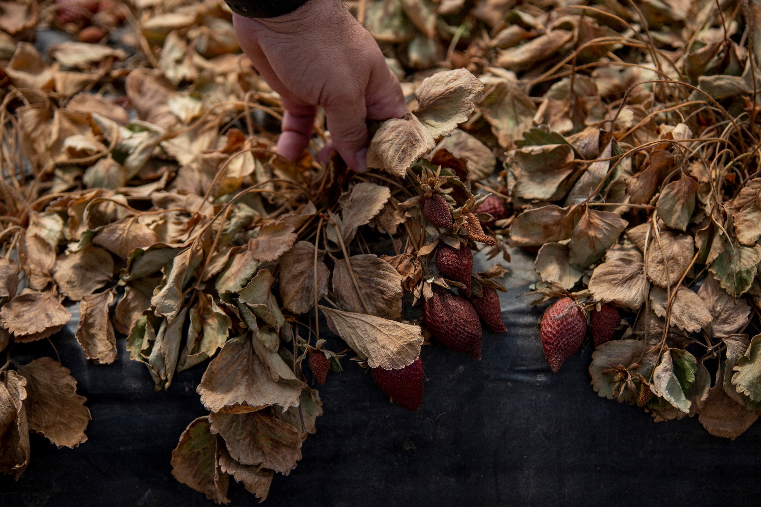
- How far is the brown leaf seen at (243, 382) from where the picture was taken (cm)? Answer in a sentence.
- From the look of it, the brown leaf seen at (243, 382) is 32.8 cm from the camera.
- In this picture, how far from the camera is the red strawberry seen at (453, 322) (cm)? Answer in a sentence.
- Looking through the camera, the red strawberry seen at (453, 322) is about 33.1 cm away.
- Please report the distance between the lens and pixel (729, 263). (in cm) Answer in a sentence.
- The camera sees pixel (729, 263) at a depth of 33.9 cm.
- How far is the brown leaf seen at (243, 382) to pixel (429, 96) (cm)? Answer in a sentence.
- Pixel (429, 96) lies at a distance from the brown leaf seen at (243, 382) of about 17.3 cm.
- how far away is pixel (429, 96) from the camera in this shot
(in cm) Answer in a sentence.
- Pixel (429, 96) appears at a camera distance of 34.4 cm.
